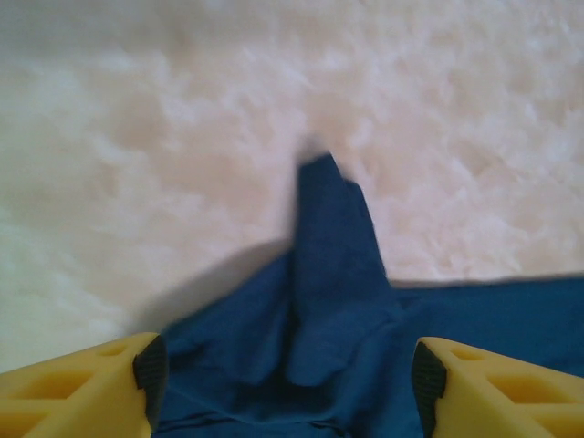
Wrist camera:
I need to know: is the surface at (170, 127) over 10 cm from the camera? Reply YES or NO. YES
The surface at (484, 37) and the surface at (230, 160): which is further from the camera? surface at (484, 37)
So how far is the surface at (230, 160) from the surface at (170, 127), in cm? 4.4
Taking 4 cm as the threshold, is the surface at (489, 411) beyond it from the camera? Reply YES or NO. YES
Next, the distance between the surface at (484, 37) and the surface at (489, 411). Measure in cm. 31.7
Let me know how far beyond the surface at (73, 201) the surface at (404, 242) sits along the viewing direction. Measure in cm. 5.5
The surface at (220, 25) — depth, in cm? 23.7
